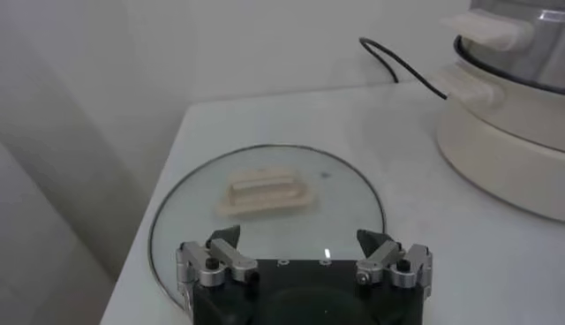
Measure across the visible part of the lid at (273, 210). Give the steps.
Physical span ≈ 28.2 cm
Endpoints: (148, 243), (370, 185)
Span in pixels = √((370 − 148)² + (243 − 185)²) = 229 px
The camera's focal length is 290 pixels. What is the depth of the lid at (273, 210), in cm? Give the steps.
Depth = focal length × physical span ÷ span in pixels = 290 × 28.2 ÷ 229 = 35.7 cm
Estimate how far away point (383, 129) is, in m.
0.496
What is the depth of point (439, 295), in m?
0.271
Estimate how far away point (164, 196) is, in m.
0.396
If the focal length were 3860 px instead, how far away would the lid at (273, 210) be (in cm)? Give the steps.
Depth = focal length × physical span ÷ span in pixels = 3860 × 28.2 ÷ 229 = 475.3 cm
